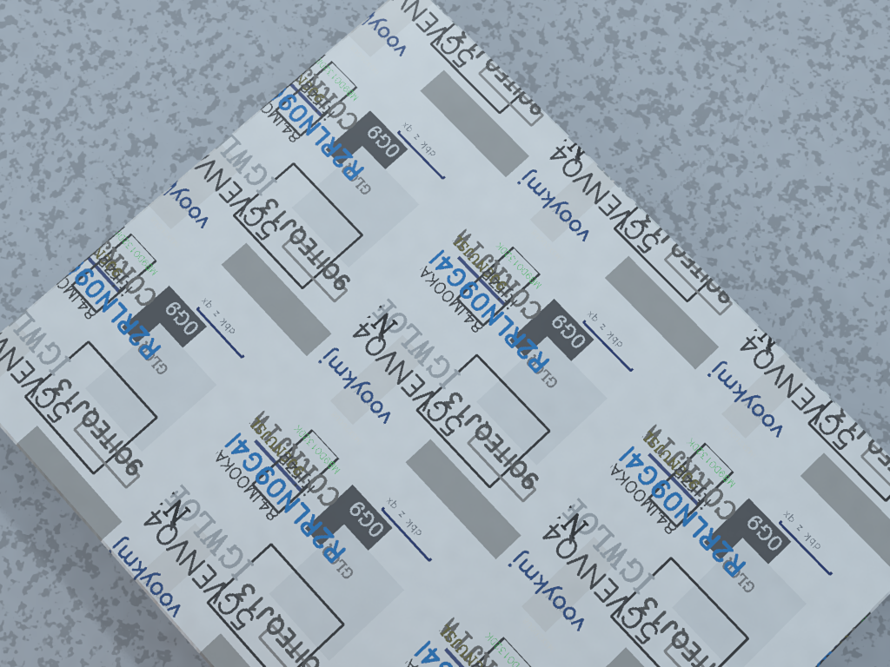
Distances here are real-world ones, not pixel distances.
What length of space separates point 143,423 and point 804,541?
180 mm

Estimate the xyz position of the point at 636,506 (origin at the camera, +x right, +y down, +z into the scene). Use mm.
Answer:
(51, 46, 377)

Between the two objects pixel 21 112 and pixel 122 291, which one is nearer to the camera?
pixel 122 291

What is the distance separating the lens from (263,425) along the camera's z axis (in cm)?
38.1

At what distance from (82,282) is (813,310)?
0.696 feet

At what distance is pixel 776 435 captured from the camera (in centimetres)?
38.1

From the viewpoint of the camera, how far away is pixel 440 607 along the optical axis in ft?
1.22

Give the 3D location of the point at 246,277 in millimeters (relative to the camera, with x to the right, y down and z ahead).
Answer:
(-55, -15, 389)

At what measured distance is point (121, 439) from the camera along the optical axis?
0.38 meters

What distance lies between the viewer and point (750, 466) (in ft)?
1.24

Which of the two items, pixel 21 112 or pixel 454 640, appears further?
pixel 21 112

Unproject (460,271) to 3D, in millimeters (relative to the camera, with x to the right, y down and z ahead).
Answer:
(4, -17, 390)

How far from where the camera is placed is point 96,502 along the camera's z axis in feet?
1.23

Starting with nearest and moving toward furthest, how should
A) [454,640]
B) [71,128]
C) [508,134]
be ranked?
[454,640]
[508,134]
[71,128]

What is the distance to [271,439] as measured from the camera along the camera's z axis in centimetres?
38.0

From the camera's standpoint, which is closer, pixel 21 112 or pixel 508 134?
pixel 508 134

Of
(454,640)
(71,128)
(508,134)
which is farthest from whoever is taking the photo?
(71,128)

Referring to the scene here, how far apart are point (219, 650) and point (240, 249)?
0.11m

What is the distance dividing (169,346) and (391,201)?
0.07m

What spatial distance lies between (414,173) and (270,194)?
0.04 metres

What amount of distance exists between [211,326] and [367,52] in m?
0.09

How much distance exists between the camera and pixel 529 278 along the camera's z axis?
390 mm

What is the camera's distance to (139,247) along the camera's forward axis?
0.39m
